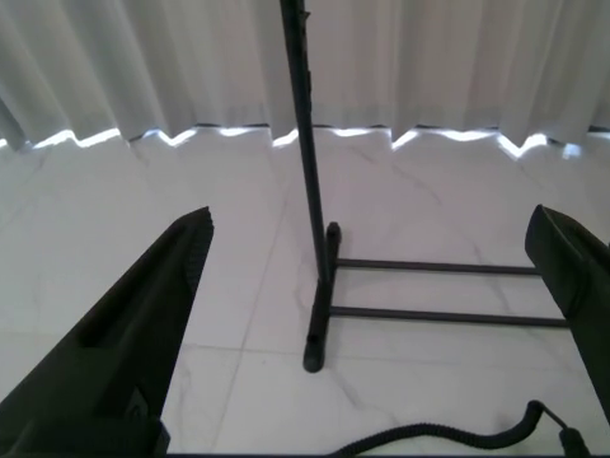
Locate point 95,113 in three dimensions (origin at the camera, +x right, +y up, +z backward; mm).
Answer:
(-737, 410, -1510)

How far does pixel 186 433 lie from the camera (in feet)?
2.467

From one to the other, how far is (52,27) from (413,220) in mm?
1244

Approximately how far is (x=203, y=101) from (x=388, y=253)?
0.896 m

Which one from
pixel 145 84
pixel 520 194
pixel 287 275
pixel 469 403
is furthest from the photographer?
pixel 145 84

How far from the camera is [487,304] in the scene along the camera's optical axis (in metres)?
0.878

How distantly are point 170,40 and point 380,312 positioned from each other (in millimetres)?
1096

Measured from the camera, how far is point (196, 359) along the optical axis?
86.0cm

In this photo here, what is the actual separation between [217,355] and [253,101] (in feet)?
2.951

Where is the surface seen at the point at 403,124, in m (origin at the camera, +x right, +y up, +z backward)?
(0.334, 0.351, -1.345)

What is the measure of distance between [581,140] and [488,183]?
375mm

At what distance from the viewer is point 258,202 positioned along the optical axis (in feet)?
3.994

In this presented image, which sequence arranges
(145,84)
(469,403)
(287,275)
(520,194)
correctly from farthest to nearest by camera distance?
(145,84), (520,194), (287,275), (469,403)

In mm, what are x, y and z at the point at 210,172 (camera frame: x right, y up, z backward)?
(-300, 184, -1353)

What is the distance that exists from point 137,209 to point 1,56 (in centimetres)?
69.4

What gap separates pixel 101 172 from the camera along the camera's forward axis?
4.633 feet

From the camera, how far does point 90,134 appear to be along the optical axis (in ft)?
5.085

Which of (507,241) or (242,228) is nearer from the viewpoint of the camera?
(507,241)

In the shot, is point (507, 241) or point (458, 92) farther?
point (458, 92)

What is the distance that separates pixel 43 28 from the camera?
131.4 cm

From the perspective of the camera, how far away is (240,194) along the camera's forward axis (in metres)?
1.256

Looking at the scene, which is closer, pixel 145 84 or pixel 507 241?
pixel 507 241

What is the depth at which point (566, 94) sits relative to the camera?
1186mm
